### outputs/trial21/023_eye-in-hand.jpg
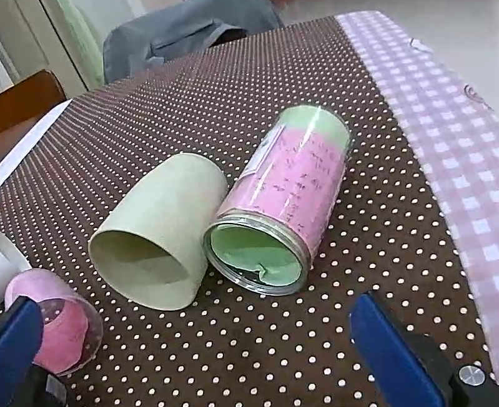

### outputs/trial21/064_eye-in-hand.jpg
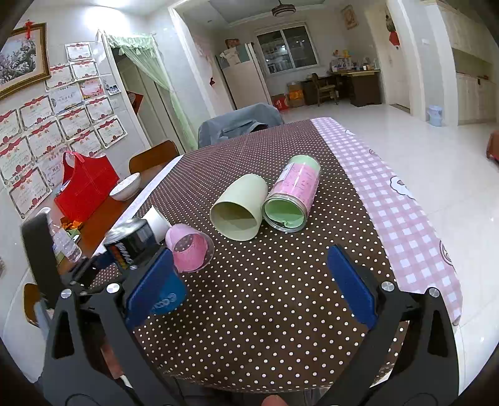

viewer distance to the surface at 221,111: 273.8 cm
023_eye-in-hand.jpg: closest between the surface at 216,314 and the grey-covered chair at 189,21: The surface at 216,314
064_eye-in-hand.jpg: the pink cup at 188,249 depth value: 26.4 cm
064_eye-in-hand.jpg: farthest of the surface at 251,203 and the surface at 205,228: The surface at 205,228
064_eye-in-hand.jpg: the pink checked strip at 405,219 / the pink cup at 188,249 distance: 32.6 cm
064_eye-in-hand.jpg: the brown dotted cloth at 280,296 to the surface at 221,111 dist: 291.9 cm
